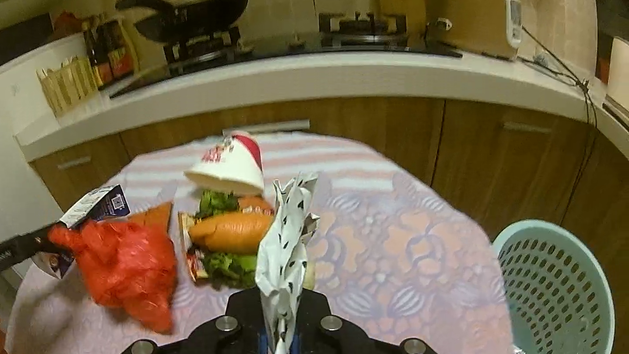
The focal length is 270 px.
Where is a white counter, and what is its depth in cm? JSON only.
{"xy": [323, 75], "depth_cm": 34.4}
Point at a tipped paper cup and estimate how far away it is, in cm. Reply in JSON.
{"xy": [231, 167], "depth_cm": 29.4}
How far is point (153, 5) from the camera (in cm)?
35.5
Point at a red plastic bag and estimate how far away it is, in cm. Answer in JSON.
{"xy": [125, 268], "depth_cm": 18.3}
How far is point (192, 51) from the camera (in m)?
0.583
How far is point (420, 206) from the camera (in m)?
0.260
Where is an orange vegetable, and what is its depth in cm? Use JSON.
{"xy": [231, 230], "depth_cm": 22.7}
